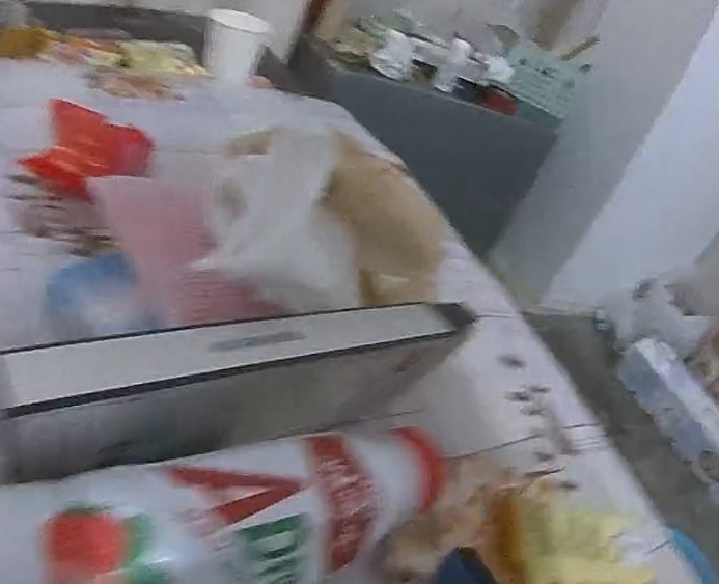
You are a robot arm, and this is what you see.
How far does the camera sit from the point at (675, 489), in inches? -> 48.8 in.
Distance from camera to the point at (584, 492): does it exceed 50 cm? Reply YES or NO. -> NO.
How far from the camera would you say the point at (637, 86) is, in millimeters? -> 1245 mm.
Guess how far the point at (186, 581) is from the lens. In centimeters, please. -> 16.9 cm.
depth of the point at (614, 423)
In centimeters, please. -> 129.9 cm.
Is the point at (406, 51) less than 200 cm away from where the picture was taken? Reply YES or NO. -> YES.
